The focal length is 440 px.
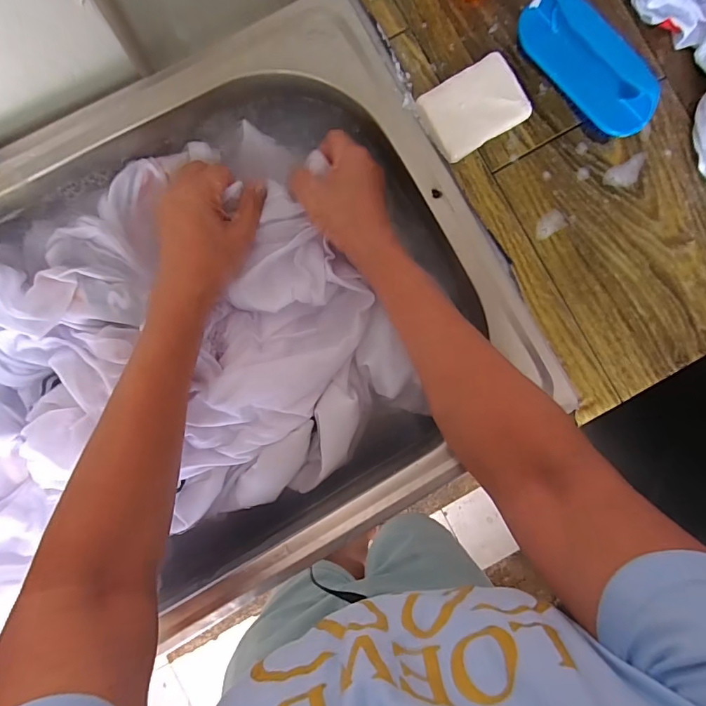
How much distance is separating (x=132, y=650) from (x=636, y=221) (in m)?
0.472

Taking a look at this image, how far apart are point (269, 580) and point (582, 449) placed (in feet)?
0.821

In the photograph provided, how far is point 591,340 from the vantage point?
36.3cm

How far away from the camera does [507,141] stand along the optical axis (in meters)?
0.364

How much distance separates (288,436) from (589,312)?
0.897 feet

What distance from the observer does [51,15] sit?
0.302 meters

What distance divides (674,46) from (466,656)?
1.604ft

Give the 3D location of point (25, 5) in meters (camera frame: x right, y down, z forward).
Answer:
(-0.216, -0.229, 0.288)

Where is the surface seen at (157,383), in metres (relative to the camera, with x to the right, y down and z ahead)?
(-0.137, 0.021, 0.306)

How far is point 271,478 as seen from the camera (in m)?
0.370

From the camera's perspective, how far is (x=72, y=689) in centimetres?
19.9

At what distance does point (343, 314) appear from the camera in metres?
0.390

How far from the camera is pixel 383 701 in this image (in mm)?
177

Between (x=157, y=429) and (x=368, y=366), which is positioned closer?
(x=157, y=429)

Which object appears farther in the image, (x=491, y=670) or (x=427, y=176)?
(x=427, y=176)

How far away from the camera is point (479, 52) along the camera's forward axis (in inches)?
14.33

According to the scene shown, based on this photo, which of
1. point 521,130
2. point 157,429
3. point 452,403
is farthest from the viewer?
point 521,130

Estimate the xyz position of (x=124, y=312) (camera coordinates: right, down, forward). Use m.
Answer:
(-0.191, -0.034, 0.365)

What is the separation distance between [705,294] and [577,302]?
111 millimetres

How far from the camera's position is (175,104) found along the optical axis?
368mm

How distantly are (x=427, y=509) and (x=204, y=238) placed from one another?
1.026 meters

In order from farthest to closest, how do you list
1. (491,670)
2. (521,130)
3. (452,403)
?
(521,130) → (452,403) → (491,670)

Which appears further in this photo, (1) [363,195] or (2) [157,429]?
(1) [363,195]
